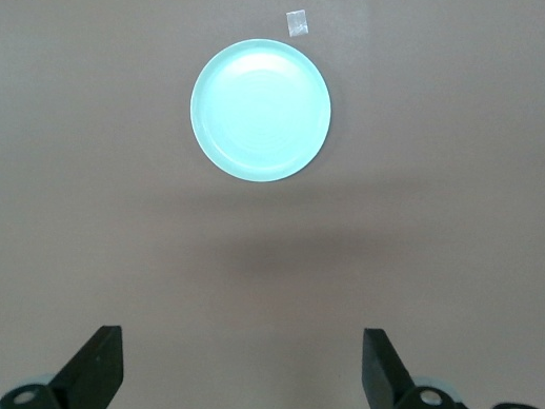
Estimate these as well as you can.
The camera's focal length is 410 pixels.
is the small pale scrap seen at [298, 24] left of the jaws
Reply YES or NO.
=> NO
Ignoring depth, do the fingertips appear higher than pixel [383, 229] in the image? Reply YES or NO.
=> NO.
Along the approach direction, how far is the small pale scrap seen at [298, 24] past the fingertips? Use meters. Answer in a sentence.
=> Looking down the gripper's axis, the fingertips are behind the small pale scrap seen at [298, 24] by 0.377 m.
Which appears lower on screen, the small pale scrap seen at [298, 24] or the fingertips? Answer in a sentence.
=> The fingertips are lower in the 2D image.
